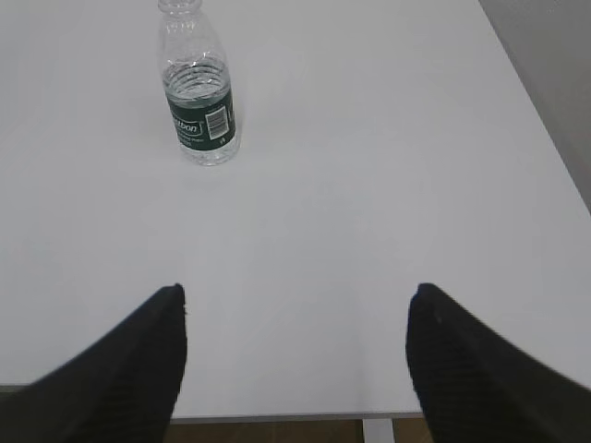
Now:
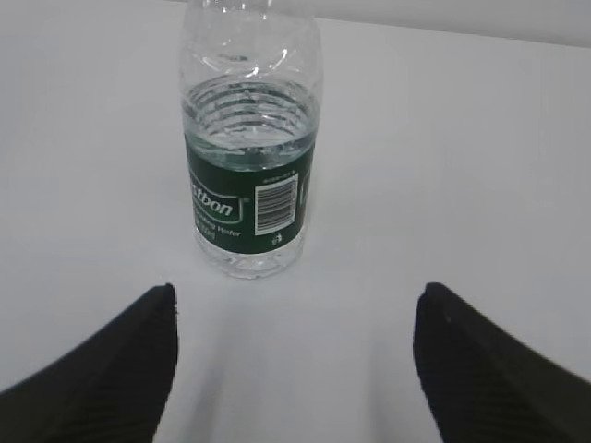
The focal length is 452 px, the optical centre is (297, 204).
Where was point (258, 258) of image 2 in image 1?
[215, 153]
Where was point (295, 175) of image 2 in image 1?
[223, 106]
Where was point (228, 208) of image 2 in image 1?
[194, 127]
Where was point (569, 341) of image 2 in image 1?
[377, 167]
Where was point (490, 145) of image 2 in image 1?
[351, 66]
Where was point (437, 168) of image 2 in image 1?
[316, 86]
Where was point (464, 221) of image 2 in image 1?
[330, 116]
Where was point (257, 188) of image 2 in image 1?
[206, 115]
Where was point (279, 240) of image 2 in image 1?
[223, 141]
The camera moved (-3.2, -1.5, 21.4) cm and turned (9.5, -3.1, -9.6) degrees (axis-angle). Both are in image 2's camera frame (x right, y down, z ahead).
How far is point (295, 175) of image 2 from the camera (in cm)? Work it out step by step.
Same point in image 1: (223, 106)
Lens distortion: small
Corrected for the turn = (223, 106) rotated by (-9.5, 3.1, 9.6) degrees = (260, 174)
Parallax in x = 260 - 295 = -35 px
Pixels from centre = 260 - 297 = -37 px
Depth = (focal length * move right - pixels from centre * move ahead) / parallax = (452 * (-3.2) - (-37) * 21.4) / (-35) = (-1446.4 - (-791.8)) / (-35) = -654.6 / (-35) = 18.7 cm
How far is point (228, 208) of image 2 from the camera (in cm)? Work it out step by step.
Same point in image 1: (194, 127)
Lens distortion: small
Corrected for the turn = (194, 127) rotated by (-9.5, 3.1, 9.6) degrees = (229, 189)
Parallax in y = 189 - 208 = -19 px
Pixels from centre = 189 - 204 = -15 px
Depth = (focal length * move down - pixels from centre * move ahead) / parallax = (452 * (-1.5) - (-15) * 21.4) / (-19) = (-678 - (-321)) / (-19) = -357 / (-19) = 18.8 cm
